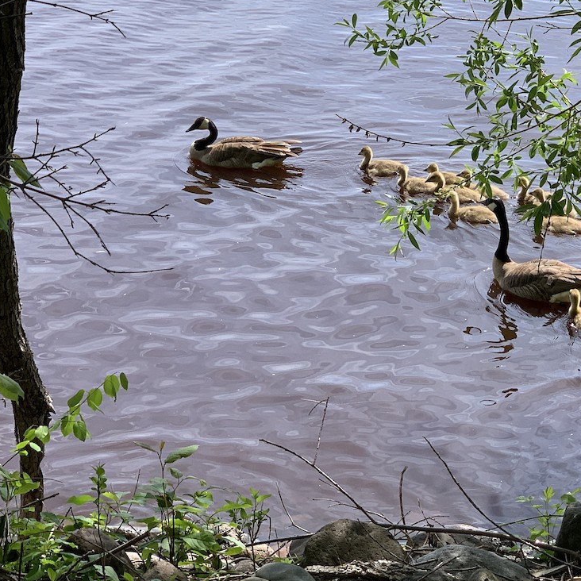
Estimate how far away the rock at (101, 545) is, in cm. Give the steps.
Edges: (71, 534), (138, 575)
Physical size ≈ 38.3 cm
Size in pixels = √((138 − 71)² + (575 − 534)²) = 79 px
Focal length ≈ 1910 px
Depth = focal length × physical size / size in pixels = 1910 × 38.3 / 79 = 926.0 cm
